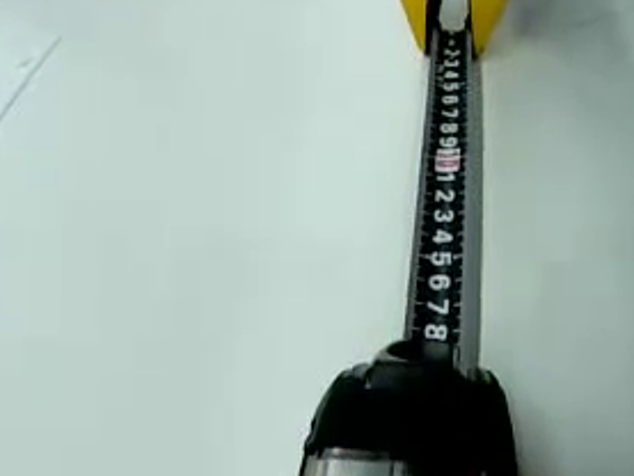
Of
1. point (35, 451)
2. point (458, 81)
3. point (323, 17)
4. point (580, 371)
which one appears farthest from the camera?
point (323, 17)

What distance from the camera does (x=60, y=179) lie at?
0.298 meters

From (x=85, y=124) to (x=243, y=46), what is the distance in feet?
0.423

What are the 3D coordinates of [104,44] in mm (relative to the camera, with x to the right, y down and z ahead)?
(-207, -180, 401)

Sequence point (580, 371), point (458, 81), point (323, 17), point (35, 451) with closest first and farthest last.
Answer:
1. point (580, 371)
2. point (35, 451)
3. point (458, 81)
4. point (323, 17)

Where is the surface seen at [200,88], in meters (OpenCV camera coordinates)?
(-0.080, -0.099, 0.307)

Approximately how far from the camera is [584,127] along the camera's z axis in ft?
0.703

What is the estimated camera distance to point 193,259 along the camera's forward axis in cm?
22.7

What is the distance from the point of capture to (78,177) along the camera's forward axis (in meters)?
0.293

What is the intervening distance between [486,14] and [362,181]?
123mm

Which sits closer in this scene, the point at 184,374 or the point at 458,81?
the point at 184,374

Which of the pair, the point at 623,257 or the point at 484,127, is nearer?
the point at 623,257

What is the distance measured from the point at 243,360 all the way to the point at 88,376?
83mm

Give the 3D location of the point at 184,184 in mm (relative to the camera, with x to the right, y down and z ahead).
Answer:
(-73, -29, 258)

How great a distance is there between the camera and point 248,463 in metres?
0.167

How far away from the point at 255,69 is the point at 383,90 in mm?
92

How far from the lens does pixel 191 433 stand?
0.179m

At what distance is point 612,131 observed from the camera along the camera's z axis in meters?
0.208

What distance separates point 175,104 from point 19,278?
14.8 cm

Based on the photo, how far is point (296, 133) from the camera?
256 mm

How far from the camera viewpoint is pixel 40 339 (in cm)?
22.8

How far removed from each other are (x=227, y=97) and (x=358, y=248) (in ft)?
0.482
